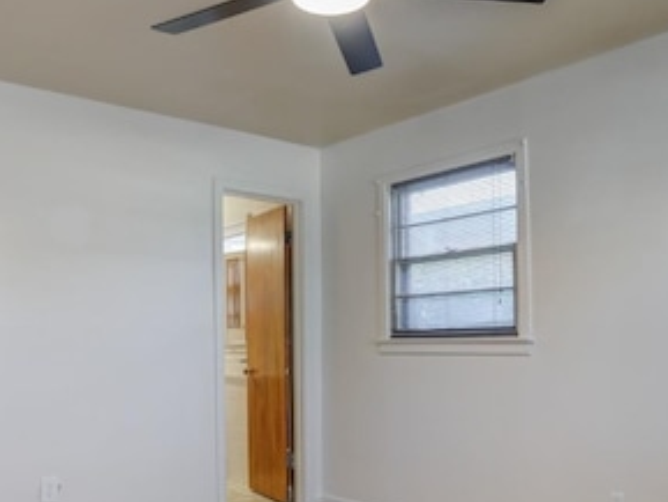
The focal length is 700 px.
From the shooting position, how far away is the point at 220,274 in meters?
4.43

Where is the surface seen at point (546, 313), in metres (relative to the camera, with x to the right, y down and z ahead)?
(1.08, 0.33, 3.60)

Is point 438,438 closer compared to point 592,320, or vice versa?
point 592,320

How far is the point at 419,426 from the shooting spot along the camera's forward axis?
4.15 m

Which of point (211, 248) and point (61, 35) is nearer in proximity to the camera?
point (61, 35)

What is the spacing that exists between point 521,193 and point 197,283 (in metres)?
1.97

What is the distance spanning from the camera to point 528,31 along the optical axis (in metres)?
3.23

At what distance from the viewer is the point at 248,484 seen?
530 cm

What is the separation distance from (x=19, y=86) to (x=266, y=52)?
1.39 m

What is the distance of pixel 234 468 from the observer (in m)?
5.90

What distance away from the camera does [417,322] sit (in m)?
4.30

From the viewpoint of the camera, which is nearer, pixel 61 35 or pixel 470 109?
pixel 61 35

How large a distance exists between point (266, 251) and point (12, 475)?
237 centimetres

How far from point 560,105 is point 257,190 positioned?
6.42ft

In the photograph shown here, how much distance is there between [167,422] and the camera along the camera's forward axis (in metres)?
4.08

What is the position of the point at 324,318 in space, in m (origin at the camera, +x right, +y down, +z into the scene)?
(-0.07, 0.49, 4.88)

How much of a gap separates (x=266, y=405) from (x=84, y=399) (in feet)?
5.13

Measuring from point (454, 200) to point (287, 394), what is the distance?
176 cm

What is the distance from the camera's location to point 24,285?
11.9 ft

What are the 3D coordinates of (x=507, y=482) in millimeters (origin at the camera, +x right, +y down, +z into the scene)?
(921, 1241, 3647)

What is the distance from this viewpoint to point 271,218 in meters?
5.14
